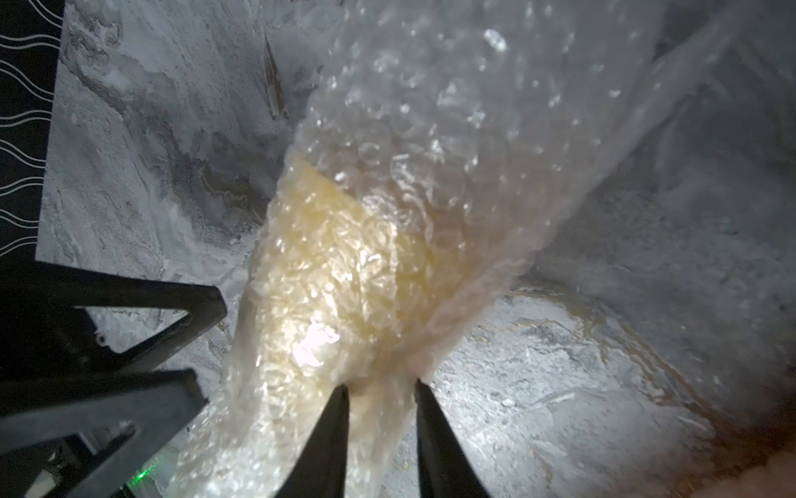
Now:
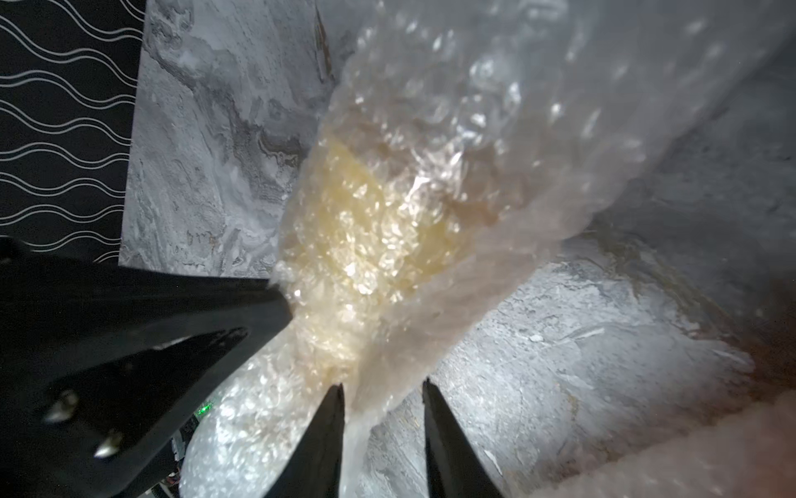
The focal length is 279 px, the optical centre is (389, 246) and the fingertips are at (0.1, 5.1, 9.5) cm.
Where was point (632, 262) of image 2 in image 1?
[599, 327]
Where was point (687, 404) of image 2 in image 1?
[655, 470]
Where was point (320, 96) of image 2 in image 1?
[272, 134]
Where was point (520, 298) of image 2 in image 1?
[491, 360]
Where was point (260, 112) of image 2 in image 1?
[203, 146]
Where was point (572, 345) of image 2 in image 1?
[544, 410]
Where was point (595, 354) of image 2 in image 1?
[567, 420]
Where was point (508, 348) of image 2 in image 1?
[481, 412]
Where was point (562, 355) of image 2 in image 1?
[534, 421]
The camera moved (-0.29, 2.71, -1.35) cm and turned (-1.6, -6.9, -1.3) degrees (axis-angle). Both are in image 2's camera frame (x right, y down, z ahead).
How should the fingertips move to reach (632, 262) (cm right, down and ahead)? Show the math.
Same point in image 1: (599, 327)
Lens distortion: small
With the camera's turn undone = (599, 327) rotated by (1.6, 6.9, 1.3) degrees = (653, 332)
Parallax in y = 332 - 262 = 70 px
Pixels from centre = 332 - 246 = 86 px
Depth = (focal length * move down - pixels from centre * move ahead) / parallax = (279 * 2.71 - 86 * (-1.35)) / 70 = (756.09 - (-116.1)) / 70 = 872.19 / 70 = 12.5 cm
Right of the camera = (x - centre x) * depth / focal length = (632 - 389) * 12.5 / 279 = 10.9 cm
Down from the camera = (y - centre y) * depth / focal length = (262 - 246) * 12.5 / 279 = 0.7 cm
Offset = (right, down, depth) - fingertips = (10.9, 0.7, 12.5) - (0.1, 5.1, 9.5) = (10.8, -4.4, 3.0) cm
If I closed now, would that point be between the fingertips? no
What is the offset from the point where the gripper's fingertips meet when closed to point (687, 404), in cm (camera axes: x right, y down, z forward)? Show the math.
Same point in image 1: (655, 470)
Lens distortion: small
With the camera's turn undone = (655, 470) rotated by (1.6, 6.9, 1.3) degrees = (714, 493)
Parallax in y = 493 - 404 = 89 px
Pixels from centre = 493 - 246 = 247 px
Depth = (focal length * move down - pixels from centre * move ahead) / parallax = (279 * 2.71 - 247 * (-1.35)) / 89 = (756.09 - (-333.45)) / 89 = 1089.54 / 89 = 12.2 cm
Right of the camera ≈ 13.1 cm
Down from the camera ≈ 6.5 cm
Offset = (right, down, depth) - fingertips = (13.1, 6.5, 12.2) - (0.1, 5.1, 9.5) = (13.0, 1.4, 2.7) cm
If I closed now, would that point be between the fingertips? no
